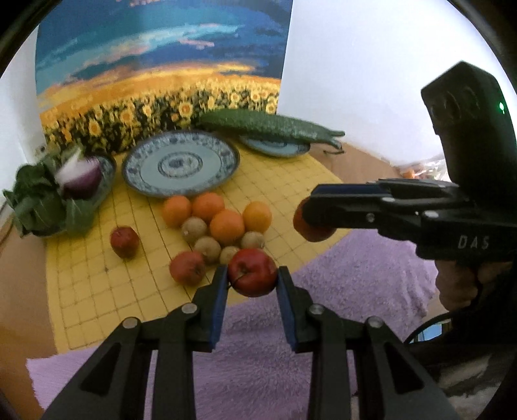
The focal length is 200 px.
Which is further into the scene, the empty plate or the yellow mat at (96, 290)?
The empty plate.

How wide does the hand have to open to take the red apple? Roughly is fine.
29 millimetres.

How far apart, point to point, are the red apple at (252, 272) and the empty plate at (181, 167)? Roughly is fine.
219 millimetres.

